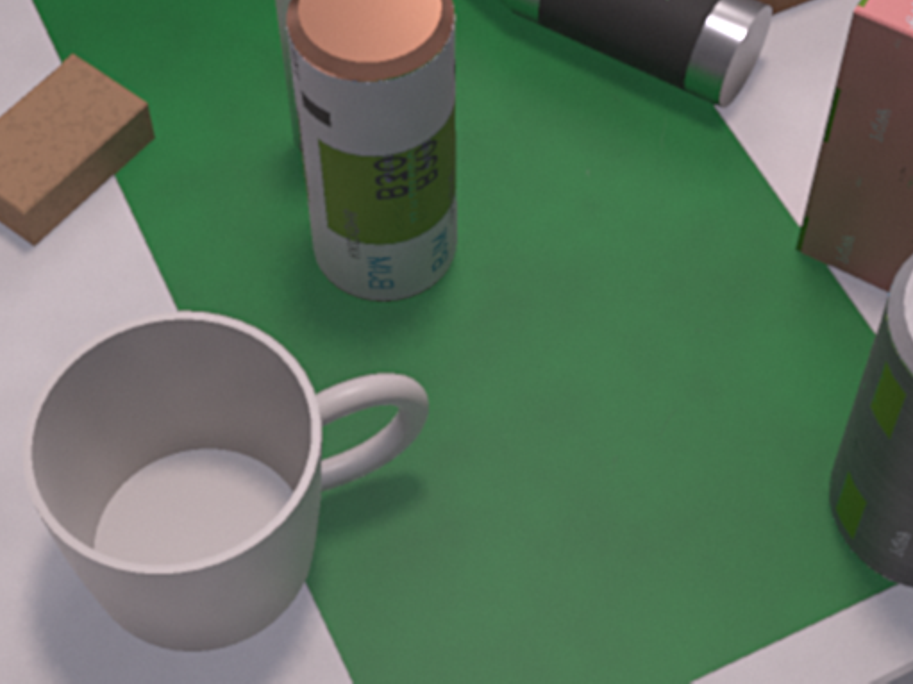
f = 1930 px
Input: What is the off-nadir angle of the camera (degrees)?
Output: 32 degrees
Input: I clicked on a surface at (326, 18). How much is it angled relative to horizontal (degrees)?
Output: 0 degrees
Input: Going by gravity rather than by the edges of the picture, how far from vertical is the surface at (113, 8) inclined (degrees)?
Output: 90 degrees
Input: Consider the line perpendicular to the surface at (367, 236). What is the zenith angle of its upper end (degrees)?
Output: 90 degrees
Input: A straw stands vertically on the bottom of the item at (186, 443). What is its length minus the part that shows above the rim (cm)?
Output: 7.3 cm
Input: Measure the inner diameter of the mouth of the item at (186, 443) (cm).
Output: 8.5 cm
